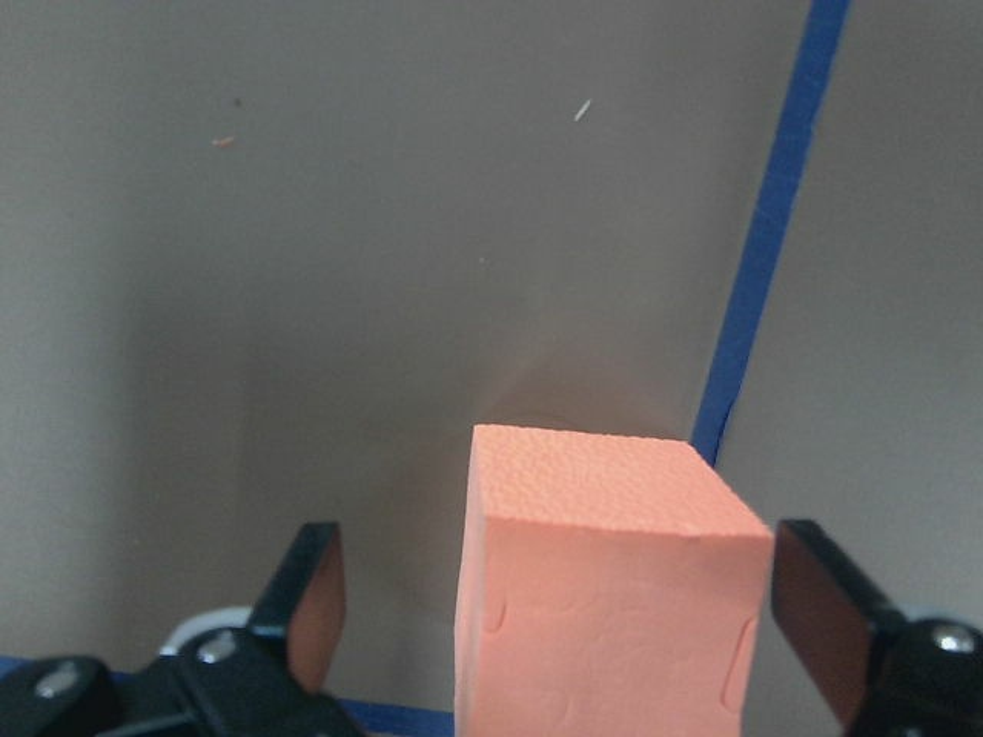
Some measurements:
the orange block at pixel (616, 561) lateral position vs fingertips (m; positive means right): 0.011
